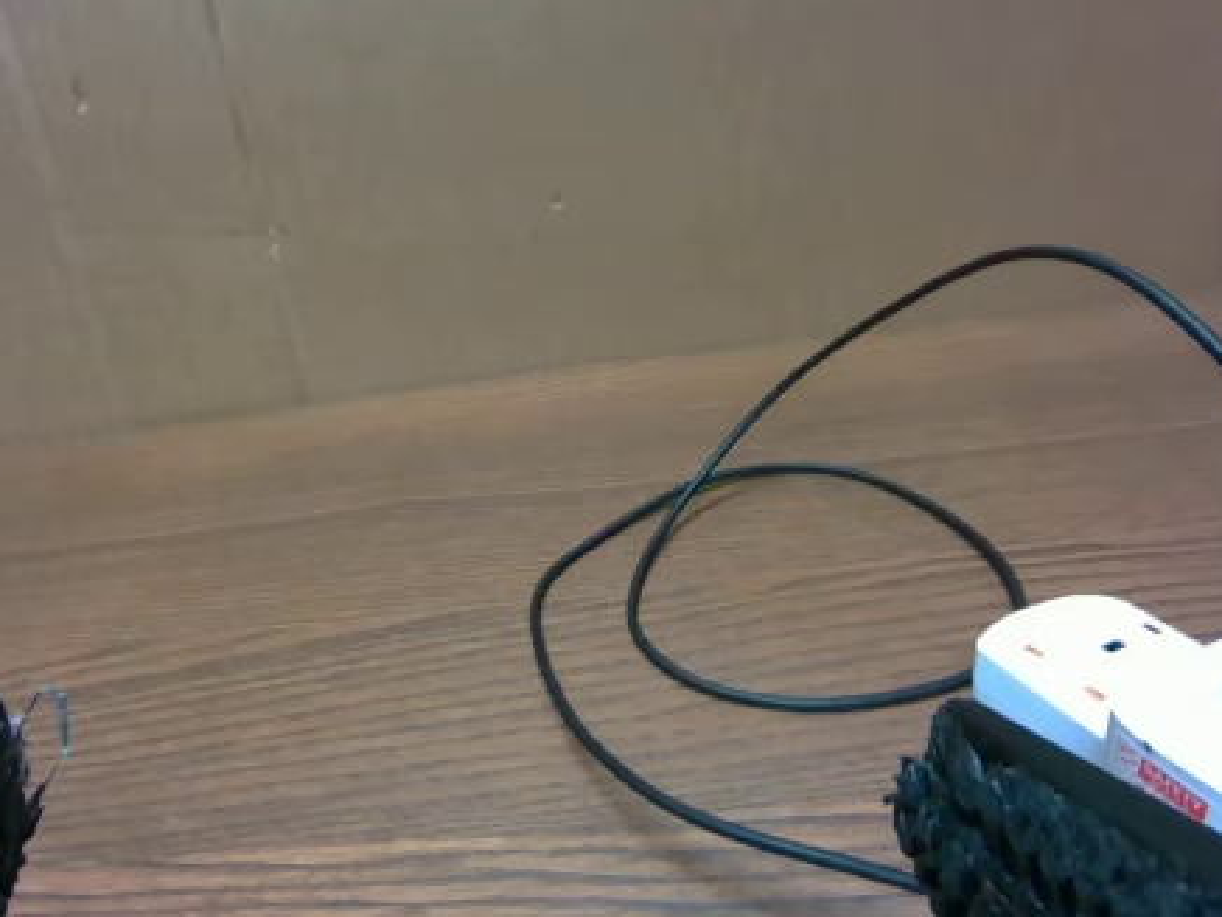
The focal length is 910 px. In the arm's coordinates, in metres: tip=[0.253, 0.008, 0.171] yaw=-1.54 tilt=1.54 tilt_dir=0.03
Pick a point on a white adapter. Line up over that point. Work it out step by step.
White adapter: pixel (1186, 716)
Spot straight below the gripper: below the image
Error right in the image ≈ 0.169 m
Error up in the image ≈ 0.111 m
Image right, in the arm's axes = (cos(yaw), sin(yaw)) = (cos(-1.54), sin(-1.54)) = (0.031, -1.000)
Image up, in the arm's axes = (-sin(yaw), cos(yaw)) = (1.000, 0.031)
Move = error right × image right + error up × image up = 0.169 × (0.031, -1.000) + 0.111 × (1.000, 0.031) = (0.116, -0.166) m
Target = tip + move = (0.253, 0.008) + (0.116, -0.166) = (0.369, -0.158) m
Distance to move = √(0.116² + (-0.166)²) = 0.203 m
Lined up to begin with (within 0.02 m)? 0.203 ≥ 0.02, so no
